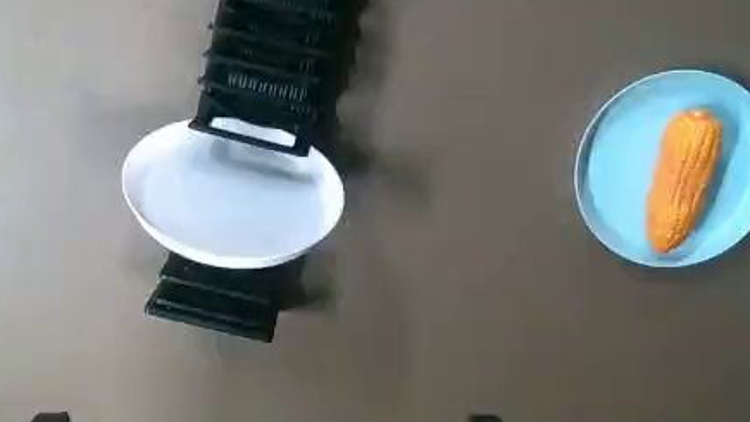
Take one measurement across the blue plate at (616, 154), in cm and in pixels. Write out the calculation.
True span: about 18.4 cm
Edge pixels: (678, 71), (678, 266)
Span in pixels = 266 - 71 = 195 px
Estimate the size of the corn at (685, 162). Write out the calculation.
True span: about 13.2 cm
Edge pixels: (664, 251), (699, 109)
Span in pixels = sqrt((699 - 664)^2 + (251 - 109)^2) = 146 px
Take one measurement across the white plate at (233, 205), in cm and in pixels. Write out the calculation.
True span: about 17.6 cm
Edge pixels: (122, 177), (335, 222)
Span in pixels = sqrt((335 - 122)^2 + (222 - 177)^2) = 218 px
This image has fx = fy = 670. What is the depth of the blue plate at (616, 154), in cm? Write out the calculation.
Distance = focal length * true span / span in pixels = 670 * 18.4 / 195 = 63.2 cm
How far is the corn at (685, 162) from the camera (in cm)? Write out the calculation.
Distance = focal length * true span / span in pixels = 670 * 13.2 / 146 = 60.6 cm
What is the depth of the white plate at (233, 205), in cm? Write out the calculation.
Distance = focal length * true span / span in pixels = 670 * 17.6 / 218 = 54.1 cm
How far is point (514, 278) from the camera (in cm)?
65.7
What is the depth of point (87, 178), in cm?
65.9
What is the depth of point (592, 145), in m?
0.625
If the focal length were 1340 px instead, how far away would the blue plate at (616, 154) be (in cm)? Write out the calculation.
Distance = focal length * true span / span in pixels = 1340 * 18.4 / 195 = 126.4 cm
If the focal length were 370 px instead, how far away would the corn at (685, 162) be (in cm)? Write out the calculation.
Distance = focal length * true span / span in pixels = 370 * 13.2 / 146 = 33.5 cm
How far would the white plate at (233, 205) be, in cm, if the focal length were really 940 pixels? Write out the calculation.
Distance = focal length * true span / span in pixels = 940 * 17.6 / 218 = 75.9 cm
